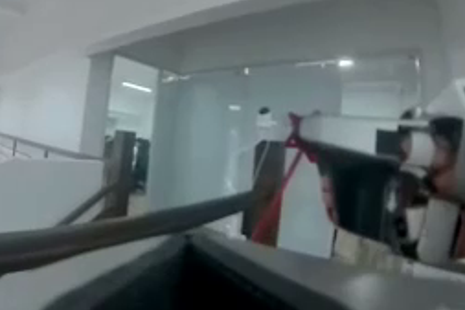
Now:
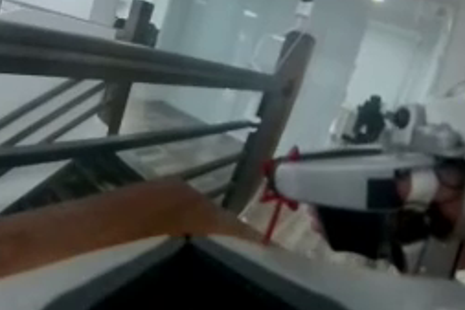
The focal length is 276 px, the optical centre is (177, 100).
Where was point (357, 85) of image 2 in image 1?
hidden
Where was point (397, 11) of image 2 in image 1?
[369, 69]
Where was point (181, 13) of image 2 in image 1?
[168, 123]
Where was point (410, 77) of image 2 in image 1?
hidden
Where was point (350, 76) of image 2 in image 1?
hidden
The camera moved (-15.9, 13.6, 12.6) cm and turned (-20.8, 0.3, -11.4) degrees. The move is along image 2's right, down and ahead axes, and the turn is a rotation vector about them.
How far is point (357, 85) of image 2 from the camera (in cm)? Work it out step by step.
Same point in image 1: hidden, so can't triangulate
Estimated depth ≈ 309.9 cm
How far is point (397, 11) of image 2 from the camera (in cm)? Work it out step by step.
Same point in image 1: (369, 69)
Lens distortion: too large to triangulate
Estimated depth ≈ 273.1 cm
